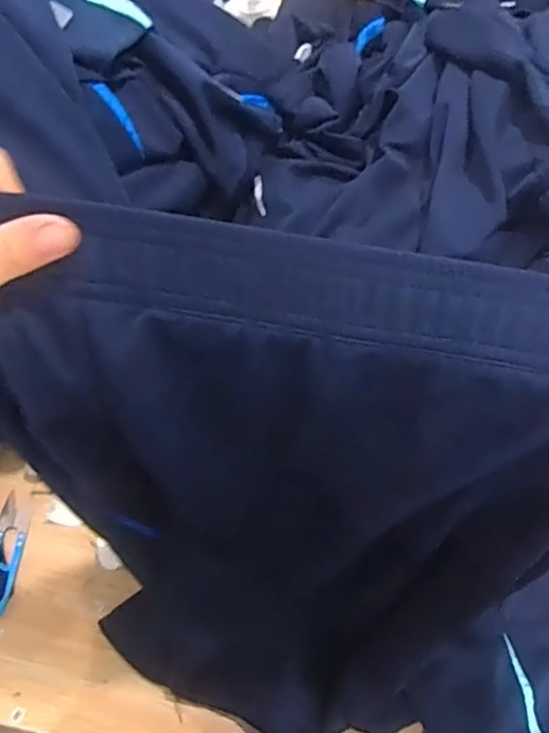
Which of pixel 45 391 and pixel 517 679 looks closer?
pixel 45 391

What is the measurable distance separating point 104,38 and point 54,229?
380mm

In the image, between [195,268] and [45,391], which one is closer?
[195,268]

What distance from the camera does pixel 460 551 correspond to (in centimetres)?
35.3

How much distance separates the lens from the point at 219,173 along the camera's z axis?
0.606m

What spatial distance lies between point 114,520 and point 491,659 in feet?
1.144

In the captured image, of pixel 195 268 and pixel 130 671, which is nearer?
pixel 195 268

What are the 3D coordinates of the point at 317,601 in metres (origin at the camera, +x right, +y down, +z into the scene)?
(0.033, 0.178, 0.434)

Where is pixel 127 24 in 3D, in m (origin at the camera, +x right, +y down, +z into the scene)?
(-0.131, -0.306, 0.567)

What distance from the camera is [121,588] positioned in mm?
562

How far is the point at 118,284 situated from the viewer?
25.8 centimetres

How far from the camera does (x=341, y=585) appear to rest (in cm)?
41.3

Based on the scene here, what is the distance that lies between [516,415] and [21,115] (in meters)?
0.398

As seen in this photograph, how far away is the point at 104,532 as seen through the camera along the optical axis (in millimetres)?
400

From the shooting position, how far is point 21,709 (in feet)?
1.660

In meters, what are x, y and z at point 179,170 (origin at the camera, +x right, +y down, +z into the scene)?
(-0.092, -0.191, 0.604)

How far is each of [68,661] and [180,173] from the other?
0.471 m

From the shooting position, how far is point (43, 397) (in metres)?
0.290

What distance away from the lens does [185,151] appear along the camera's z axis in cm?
61.8

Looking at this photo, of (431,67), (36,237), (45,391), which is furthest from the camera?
(431,67)

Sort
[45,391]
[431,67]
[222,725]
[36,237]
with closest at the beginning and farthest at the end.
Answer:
[36,237] < [45,391] < [222,725] < [431,67]

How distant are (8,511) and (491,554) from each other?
18.33 inches

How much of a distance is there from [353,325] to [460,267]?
0.049 meters
